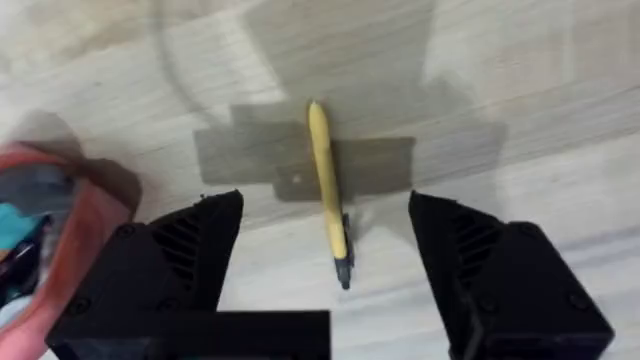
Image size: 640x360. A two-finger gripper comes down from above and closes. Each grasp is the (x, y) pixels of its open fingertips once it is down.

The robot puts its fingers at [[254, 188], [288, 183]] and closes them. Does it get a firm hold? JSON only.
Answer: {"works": false, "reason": "misses"}

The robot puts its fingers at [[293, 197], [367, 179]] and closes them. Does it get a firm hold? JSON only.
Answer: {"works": true}

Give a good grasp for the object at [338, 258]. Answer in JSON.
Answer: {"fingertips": [[307, 211], [363, 202]]}

